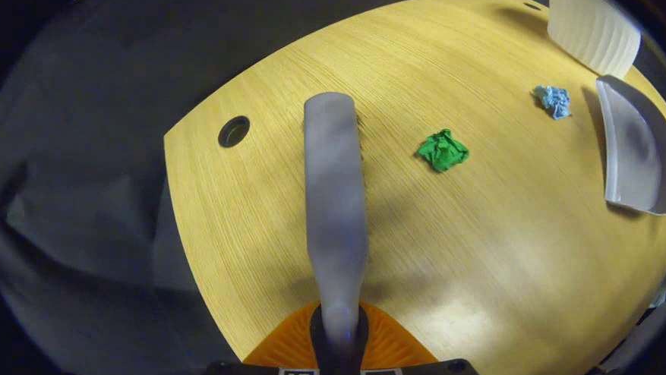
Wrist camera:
* **the wooden desk at 507,260 depth:** 17.3 cm.
* **range to the spot at pixel 534,124:** 20.5 cm.
* **the spot at pixel 280,338/the spot at pixel 384,217 farther from lens:** The spot at pixel 384,217.
